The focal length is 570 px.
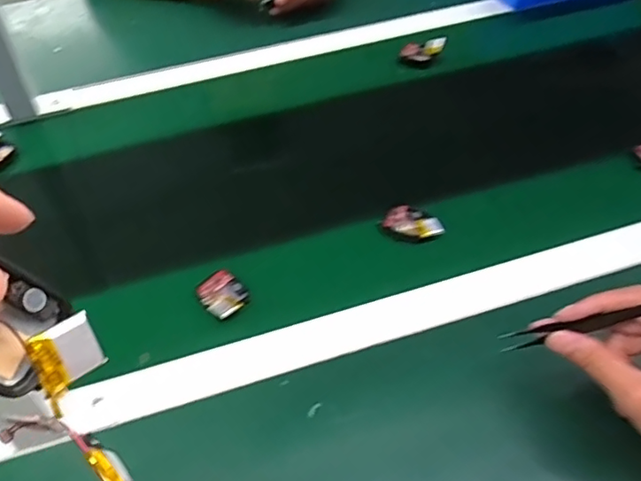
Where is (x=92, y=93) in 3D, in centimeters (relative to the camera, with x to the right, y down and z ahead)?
(-29.0, -18.7, 70.4)

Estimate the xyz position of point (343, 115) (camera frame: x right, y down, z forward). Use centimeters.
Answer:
(4.0, -23.3, 108.1)

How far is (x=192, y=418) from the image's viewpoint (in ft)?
1.98

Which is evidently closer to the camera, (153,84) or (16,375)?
(16,375)

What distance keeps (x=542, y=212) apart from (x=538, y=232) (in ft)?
0.07

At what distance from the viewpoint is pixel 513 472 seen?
55.0cm

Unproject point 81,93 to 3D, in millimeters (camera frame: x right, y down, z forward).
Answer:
(-303, -187, 703)

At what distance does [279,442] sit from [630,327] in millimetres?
354

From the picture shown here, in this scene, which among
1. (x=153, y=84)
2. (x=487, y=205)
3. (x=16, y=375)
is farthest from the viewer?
(x=153, y=84)

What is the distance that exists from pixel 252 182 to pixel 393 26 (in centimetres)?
56.1

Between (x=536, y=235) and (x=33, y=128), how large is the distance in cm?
58.9

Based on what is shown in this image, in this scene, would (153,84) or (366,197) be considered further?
(366,197)

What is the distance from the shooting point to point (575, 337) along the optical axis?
0.41 meters

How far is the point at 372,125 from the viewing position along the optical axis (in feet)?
3.50

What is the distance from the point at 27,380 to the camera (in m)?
0.18

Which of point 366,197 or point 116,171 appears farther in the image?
point 366,197

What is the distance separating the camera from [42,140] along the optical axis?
0.69 meters

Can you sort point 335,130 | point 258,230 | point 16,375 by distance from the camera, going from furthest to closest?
point 258,230, point 335,130, point 16,375

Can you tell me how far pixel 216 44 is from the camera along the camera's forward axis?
0.95 m

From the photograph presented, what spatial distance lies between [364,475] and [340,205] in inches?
29.00

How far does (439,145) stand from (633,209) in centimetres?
46.8

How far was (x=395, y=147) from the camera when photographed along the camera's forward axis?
3.541 ft

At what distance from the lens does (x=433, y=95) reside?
91.0cm
